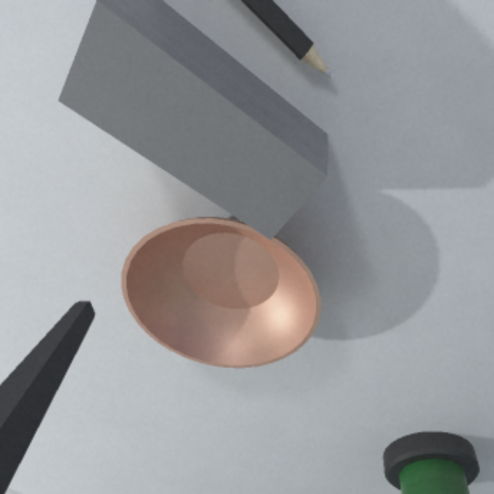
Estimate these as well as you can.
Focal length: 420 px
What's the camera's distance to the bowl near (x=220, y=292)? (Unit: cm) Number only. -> 29.5
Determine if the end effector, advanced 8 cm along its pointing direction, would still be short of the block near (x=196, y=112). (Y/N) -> Y
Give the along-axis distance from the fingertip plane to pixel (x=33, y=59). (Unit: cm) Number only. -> 16.3
